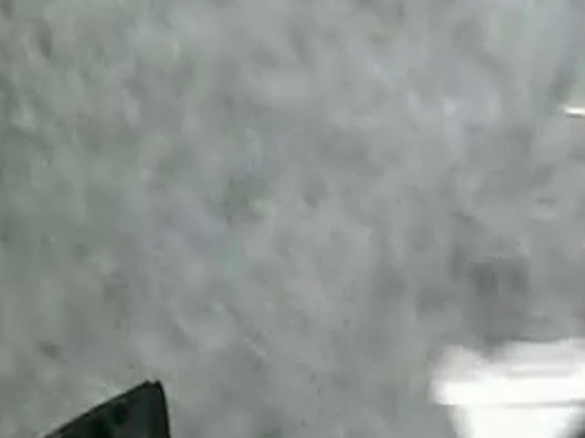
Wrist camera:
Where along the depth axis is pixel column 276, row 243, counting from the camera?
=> Pixel column 276, row 243 sits about 14.4 centimetres away.
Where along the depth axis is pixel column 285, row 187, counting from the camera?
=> Pixel column 285, row 187 sits about 14.1 centimetres away.
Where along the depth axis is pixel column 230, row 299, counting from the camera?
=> Pixel column 230, row 299 sits about 14.8 centimetres away.
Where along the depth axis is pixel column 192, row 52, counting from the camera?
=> Pixel column 192, row 52 sits about 14.0 centimetres away.
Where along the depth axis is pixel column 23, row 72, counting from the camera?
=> Pixel column 23, row 72 sits about 14.7 centimetres away.
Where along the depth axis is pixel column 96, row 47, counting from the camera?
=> Pixel column 96, row 47 sits about 14.3 centimetres away.
